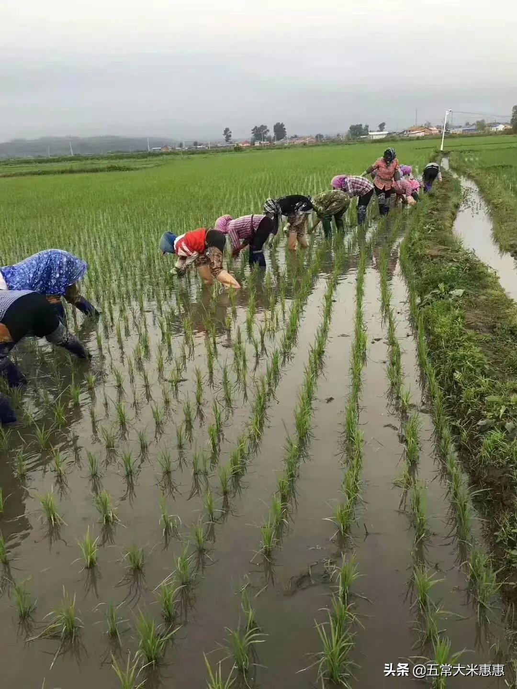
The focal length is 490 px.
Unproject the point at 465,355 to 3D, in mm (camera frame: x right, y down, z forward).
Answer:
(1410, 73, 3312)

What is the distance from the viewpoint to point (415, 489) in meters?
2.22

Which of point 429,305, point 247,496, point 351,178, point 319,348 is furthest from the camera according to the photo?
point 351,178

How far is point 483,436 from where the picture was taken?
261 cm

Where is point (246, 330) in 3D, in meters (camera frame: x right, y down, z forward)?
(-0.11, -0.12, 4.37)

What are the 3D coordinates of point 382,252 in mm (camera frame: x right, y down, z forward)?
(1581, -1167, 6191)

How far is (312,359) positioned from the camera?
11.8 feet

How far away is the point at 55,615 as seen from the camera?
1823 millimetres

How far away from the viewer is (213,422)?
3021 mm

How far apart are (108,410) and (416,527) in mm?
2040

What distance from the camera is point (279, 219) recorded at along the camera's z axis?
9148 millimetres

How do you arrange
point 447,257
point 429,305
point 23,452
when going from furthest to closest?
point 447,257
point 429,305
point 23,452

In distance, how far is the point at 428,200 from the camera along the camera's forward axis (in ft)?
31.2

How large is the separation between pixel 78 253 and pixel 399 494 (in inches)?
246

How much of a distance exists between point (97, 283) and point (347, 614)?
16.0 feet

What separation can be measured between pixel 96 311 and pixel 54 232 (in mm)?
4707

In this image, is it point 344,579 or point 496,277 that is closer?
point 344,579

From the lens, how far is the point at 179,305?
507 centimetres

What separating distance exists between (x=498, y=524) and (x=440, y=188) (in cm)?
1046

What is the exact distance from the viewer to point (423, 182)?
1079 centimetres

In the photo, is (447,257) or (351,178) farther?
(351,178)

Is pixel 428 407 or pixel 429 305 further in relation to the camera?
pixel 429 305

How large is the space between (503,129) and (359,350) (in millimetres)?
46935
